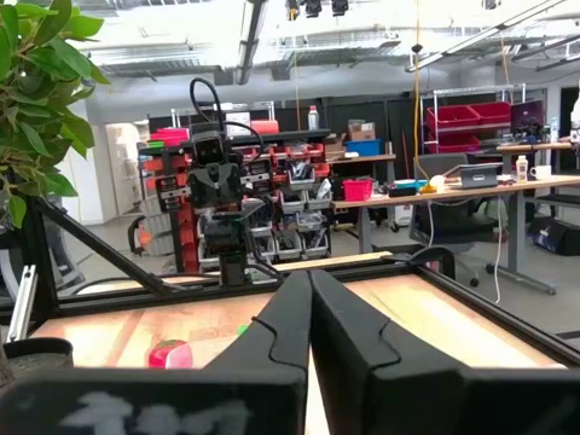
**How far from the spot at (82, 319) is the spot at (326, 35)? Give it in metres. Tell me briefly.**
Somewhere around 4.82 m.

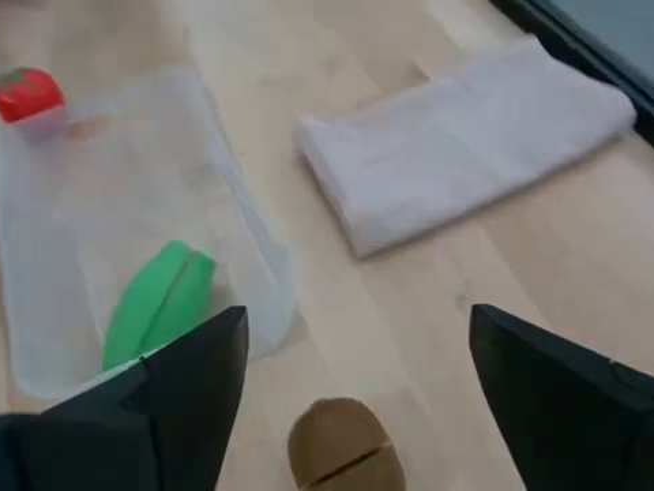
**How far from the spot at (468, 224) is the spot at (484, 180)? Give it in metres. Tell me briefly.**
Somewhere around 0.03 m.

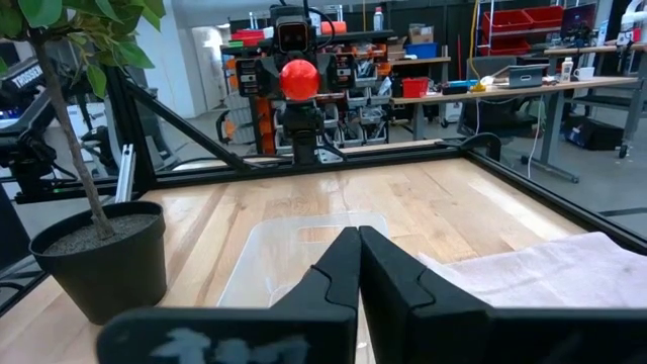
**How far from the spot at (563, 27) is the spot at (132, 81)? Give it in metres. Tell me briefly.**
Somewhere around 4.42 m.

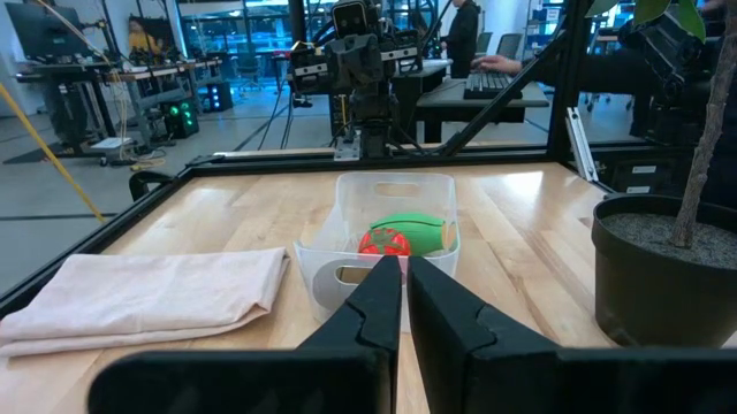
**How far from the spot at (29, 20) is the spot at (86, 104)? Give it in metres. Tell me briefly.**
Somewhere around 0.74 m.

